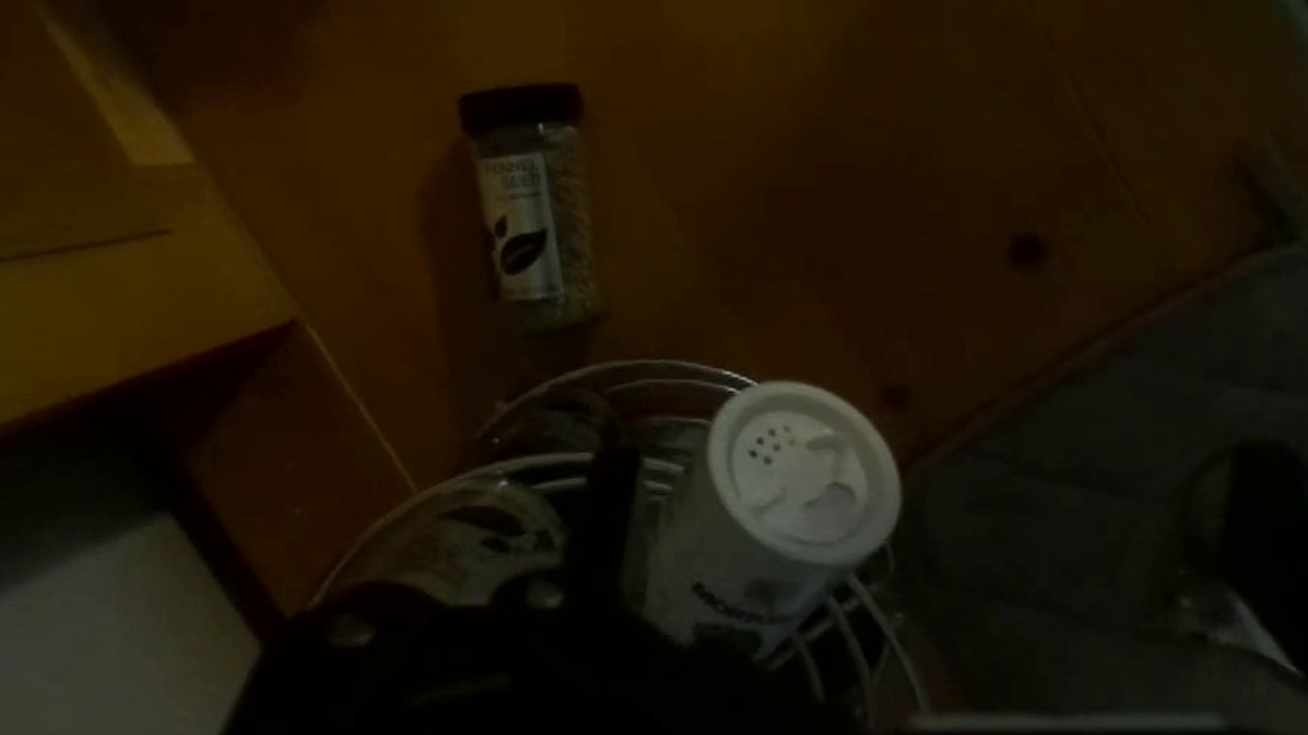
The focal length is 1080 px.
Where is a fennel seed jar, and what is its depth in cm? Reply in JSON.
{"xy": [539, 209], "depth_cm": 38.6}
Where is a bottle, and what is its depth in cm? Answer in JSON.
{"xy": [804, 475], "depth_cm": 21.2}
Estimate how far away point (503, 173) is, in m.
0.385
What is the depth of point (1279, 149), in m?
0.404
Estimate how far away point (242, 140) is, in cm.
43.1
